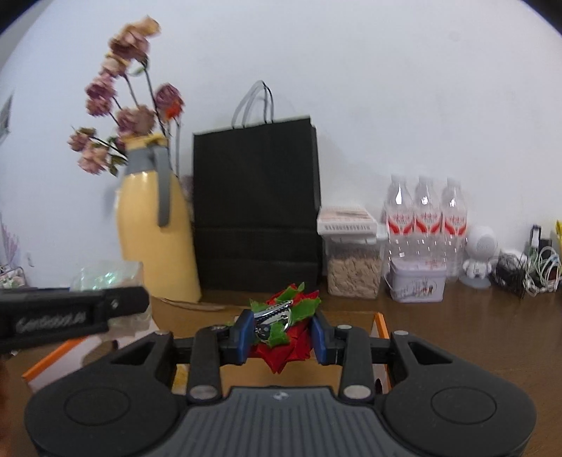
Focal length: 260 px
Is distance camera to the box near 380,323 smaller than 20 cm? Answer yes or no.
No
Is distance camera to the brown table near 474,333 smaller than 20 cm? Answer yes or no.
No
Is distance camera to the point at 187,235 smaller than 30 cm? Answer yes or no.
No
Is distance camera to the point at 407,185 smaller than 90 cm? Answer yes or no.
Yes
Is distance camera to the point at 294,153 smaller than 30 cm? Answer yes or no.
No
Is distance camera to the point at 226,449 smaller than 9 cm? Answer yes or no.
Yes
